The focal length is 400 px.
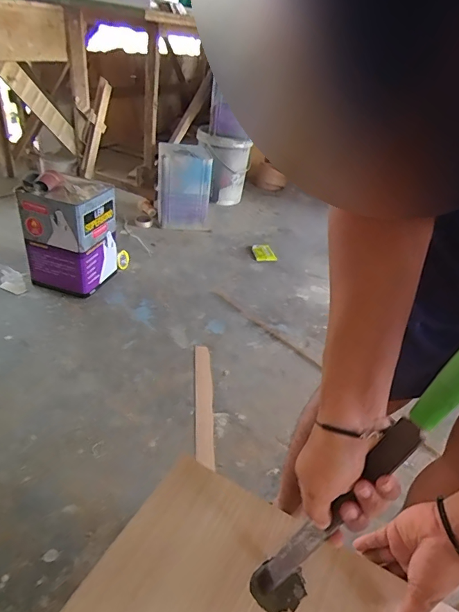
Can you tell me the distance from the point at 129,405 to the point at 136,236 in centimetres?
97.6

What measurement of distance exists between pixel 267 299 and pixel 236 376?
467mm

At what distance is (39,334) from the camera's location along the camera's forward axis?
4.093ft

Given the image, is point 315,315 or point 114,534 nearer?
point 114,534

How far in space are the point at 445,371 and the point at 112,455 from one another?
82.7 cm

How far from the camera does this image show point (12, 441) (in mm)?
922

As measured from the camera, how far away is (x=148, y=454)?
949 mm

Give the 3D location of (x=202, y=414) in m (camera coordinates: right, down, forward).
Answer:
(-0.072, 0.289, 1.059)

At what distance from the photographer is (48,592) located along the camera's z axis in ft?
2.263

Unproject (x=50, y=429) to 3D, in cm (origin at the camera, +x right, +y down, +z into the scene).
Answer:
(-43.1, 29.8, 96.5)

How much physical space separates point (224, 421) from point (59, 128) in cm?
141.4

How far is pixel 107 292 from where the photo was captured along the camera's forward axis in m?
1.478

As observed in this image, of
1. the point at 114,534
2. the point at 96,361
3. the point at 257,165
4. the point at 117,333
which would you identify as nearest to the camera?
the point at 114,534

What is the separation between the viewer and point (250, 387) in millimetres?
1162

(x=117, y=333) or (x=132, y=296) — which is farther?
(x=132, y=296)

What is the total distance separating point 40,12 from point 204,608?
1822 mm

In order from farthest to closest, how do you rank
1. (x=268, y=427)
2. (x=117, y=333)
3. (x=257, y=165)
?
(x=257, y=165), (x=117, y=333), (x=268, y=427)

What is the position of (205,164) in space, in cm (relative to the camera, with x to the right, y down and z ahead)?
(-10.5, -61.9, 180.8)

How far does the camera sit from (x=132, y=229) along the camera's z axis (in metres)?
1.915

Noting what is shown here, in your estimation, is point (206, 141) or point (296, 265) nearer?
point (296, 265)

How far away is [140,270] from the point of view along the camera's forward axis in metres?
1.626

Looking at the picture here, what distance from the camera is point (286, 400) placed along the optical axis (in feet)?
3.664

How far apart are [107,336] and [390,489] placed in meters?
1.085
